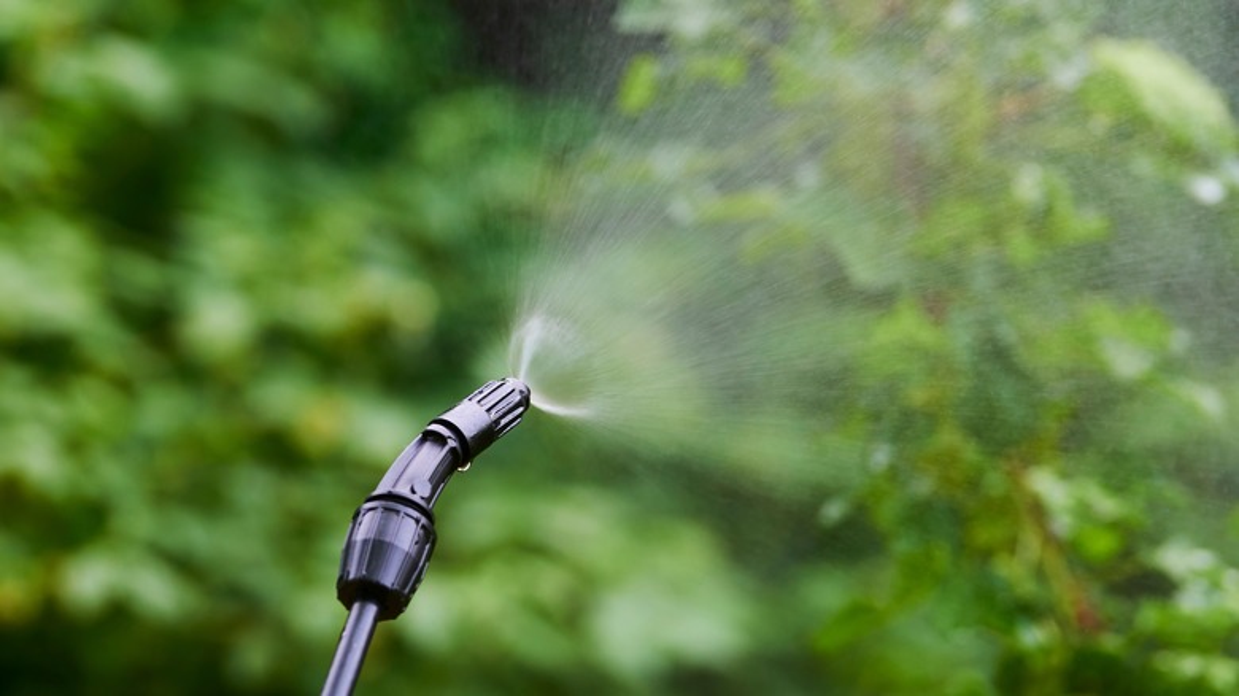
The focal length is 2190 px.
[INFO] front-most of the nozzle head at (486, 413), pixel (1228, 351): nozzle head at (486, 413)
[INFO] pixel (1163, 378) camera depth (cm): 81.0
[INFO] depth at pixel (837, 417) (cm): 86.4
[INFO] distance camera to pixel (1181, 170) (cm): 80.9
